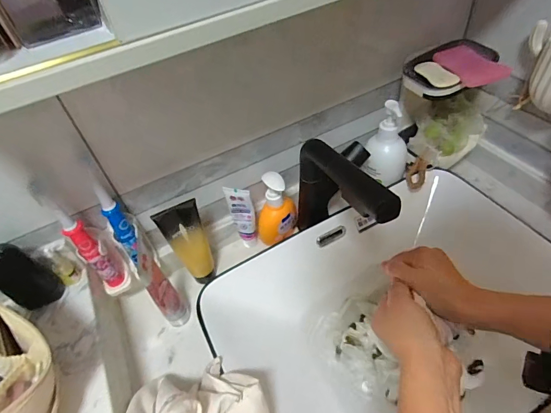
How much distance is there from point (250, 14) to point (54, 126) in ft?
0.771

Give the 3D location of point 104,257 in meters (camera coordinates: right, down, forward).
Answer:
(-0.222, 0.067, 0.470)

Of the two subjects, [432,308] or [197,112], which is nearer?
[432,308]

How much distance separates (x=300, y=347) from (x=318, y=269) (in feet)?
0.386

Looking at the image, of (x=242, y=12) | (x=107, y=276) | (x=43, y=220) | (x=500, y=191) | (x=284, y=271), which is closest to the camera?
(x=242, y=12)

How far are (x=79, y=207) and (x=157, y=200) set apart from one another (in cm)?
9.7

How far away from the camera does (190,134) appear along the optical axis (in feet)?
1.519

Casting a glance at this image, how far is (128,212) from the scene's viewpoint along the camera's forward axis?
19.10 inches

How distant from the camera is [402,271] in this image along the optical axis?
1.269 feet

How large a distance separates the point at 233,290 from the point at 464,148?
41.9 centimetres

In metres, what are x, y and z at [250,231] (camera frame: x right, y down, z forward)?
(-0.039, 0.040, 0.573)

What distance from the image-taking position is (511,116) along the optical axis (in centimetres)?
57.0

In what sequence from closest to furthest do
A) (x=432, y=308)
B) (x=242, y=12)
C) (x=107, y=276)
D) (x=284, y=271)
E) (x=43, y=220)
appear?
(x=242, y=12), (x=432, y=308), (x=43, y=220), (x=107, y=276), (x=284, y=271)

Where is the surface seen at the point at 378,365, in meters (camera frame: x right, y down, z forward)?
(0.138, 0.212, 0.484)

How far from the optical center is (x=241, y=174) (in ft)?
1.787

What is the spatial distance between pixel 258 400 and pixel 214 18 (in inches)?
14.09

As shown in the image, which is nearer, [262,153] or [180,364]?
[180,364]

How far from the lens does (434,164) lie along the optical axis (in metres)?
0.579

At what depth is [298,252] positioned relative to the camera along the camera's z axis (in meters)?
0.548

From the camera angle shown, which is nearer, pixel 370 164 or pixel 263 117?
pixel 263 117

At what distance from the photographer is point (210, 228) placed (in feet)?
1.891

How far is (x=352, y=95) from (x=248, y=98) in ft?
0.574

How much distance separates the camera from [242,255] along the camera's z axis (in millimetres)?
615
